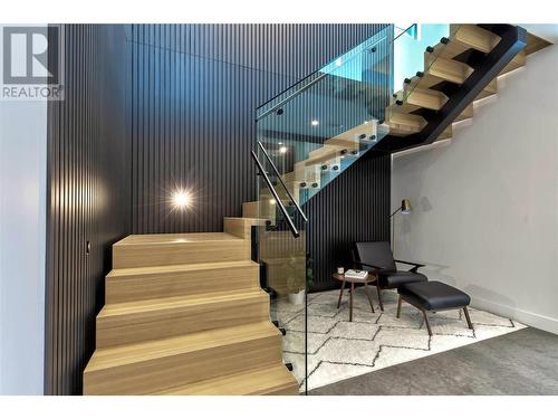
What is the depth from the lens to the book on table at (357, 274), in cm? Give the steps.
Edges: (344, 273), (367, 275)
Actual size across the line of sight ≈ 33.6 cm
Size in the image = √((367 − 344)² + (275 − 273)²) = 23 px
Focal length ≈ 260 px
Depth = focal length × actual size ÷ size in the image = 260 × 33.6 ÷ 23 = 379.8 cm
